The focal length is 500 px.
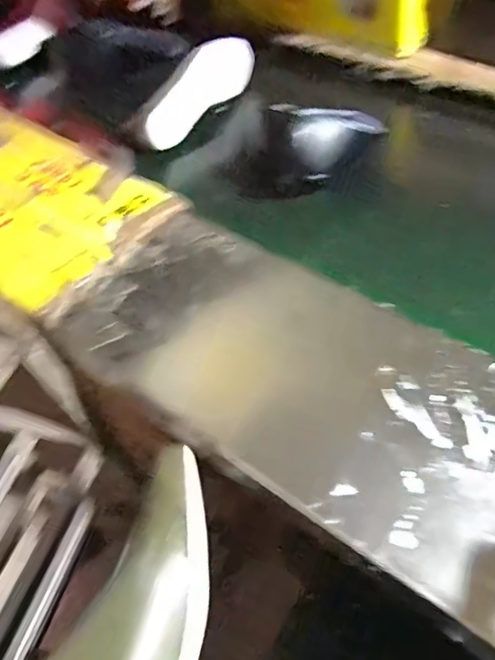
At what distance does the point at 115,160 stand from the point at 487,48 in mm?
581

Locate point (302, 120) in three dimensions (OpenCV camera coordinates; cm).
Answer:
(6.9, -25.5, 61.9)

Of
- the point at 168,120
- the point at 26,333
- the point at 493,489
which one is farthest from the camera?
the point at 168,120

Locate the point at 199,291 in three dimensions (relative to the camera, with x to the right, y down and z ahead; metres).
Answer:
(-0.051, -0.041, 0.562)

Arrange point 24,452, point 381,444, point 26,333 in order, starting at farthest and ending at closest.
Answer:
point 24,452 → point 26,333 → point 381,444

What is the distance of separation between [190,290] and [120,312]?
78 mm

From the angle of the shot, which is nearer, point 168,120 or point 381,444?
point 381,444

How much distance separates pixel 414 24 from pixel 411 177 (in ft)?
0.782

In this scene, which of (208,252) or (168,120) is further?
(168,120)

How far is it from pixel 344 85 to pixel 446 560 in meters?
0.747

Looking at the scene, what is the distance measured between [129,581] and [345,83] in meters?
0.795

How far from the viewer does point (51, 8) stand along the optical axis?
107.2cm

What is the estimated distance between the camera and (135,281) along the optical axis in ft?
1.896

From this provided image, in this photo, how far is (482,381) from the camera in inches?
17.38

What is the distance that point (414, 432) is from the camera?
41.6 centimetres

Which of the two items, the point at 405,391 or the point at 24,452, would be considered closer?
the point at 405,391

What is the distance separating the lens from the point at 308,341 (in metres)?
0.794

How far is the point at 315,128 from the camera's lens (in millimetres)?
628

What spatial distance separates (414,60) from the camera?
796 mm

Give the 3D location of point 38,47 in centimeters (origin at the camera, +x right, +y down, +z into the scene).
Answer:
(-39.3, -53.6, 102.9)

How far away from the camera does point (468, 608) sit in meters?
0.320

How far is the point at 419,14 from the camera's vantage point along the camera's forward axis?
773 mm

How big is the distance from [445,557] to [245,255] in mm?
375
